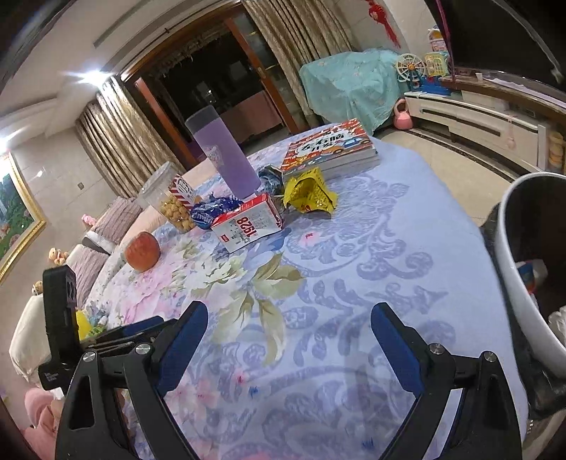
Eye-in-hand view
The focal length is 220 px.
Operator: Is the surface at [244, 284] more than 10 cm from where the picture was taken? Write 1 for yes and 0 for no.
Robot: 1
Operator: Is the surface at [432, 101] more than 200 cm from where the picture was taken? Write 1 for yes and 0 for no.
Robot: 0
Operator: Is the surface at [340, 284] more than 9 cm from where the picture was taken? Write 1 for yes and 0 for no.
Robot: 1
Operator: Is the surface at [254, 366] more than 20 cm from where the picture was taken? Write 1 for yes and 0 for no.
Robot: 0
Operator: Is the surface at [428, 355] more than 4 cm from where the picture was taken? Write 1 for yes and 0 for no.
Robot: 1
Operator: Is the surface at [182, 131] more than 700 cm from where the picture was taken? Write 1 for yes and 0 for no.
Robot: 0
